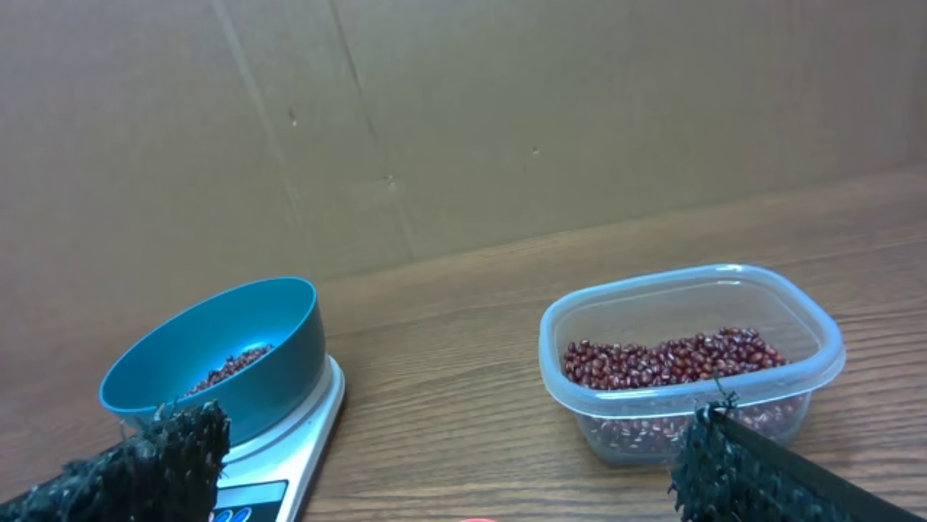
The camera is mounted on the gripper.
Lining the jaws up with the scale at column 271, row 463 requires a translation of 13.7 cm left and 20.4 cm down.
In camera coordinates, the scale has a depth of 33.9 cm.
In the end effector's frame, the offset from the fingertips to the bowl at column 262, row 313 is 19.0 cm left, 16.3 cm down and 31.2 cm forward.
